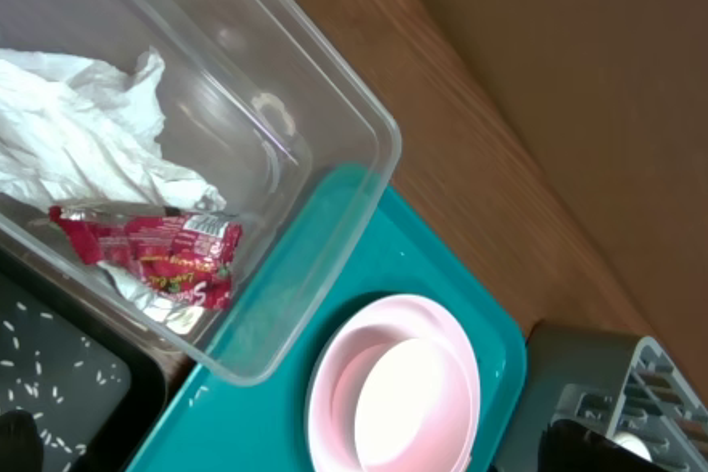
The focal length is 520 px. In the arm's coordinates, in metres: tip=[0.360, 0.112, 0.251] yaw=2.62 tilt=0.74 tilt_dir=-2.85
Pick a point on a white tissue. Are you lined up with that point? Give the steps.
White tissue: pixel (50, 119)
Going straight down, the gripper lands at: (65, 329)
Offset right in the picture ≈ -0.018 m
Offset up in the picture ≈ 0.113 m
Picture right, in the arm's axes = (cos(yaw), sin(yaw)) = (cos(2.62), sin(2.62)) = (-0.867, 0.498)
Picture up, in the arm's axes = (-sin(yaw), cos(yaw)) = (-0.498, -0.867)
Move = offset right × picture right + offset up × picture up = -0.018 × (-0.867, 0.498) + 0.113 × (-0.498, -0.867) = (-0.041, -0.107) m
New position = tip + move = (0.360, 0.112) + (-0.041, -0.107) = (0.319, 0.005) m
Distance to move = √((-0.041)² + (-0.107)²) = 0.115 m
Lined up (within 0.02 m)? 0.115 ≥ 0.02, so no
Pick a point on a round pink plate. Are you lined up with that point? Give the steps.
Round pink plate: pixel (398, 318)
Going straight down, the gripper lands at: (65, 329)
Offset right in the picture ≈ 0.256 m
Offset up in the picture ≈ 0.001 m
Picture right, in the arm's axes = (cos(yaw), sin(yaw)) = (cos(2.62), sin(2.62)) = (-0.867, 0.498)
Picture up, in the arm's axes = (-sin(yaw), cos(yaw)) = (-0.498, -0.867)
Move = offset right × picture right + offset up × picture up = 0.256 × (-0.867, 0.498) + 0.001 × (-0.498, -0.867) = (-0.222, 0.127) m
New position = tip + move = (0.360, 0.112) + (-0.222, 0.127) = (0.138, 0.239) m
Distance to move = √((-0.222)² + 0.127²) = 0.256 m
Lined up (within 0.02 m)? 0.256 ≥ 0.02, so no
